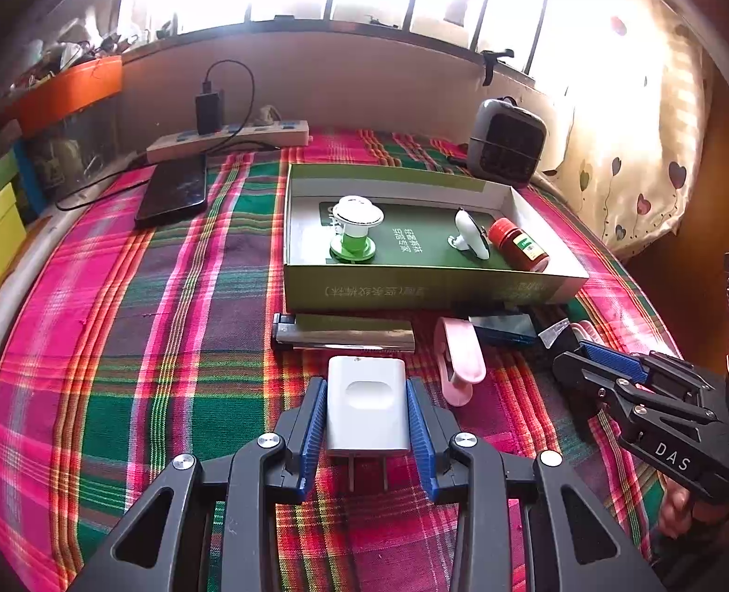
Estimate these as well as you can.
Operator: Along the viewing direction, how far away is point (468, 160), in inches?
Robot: approximately 15.4 inches
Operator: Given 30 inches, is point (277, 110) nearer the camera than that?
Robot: yes
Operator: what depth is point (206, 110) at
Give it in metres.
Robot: approximately 0.312 metres
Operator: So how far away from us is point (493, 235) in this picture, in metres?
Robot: approximately 0.239 metres
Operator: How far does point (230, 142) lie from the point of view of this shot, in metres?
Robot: approximately 0.342 metres
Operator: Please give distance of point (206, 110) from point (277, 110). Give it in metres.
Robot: approximately 0.147 metres
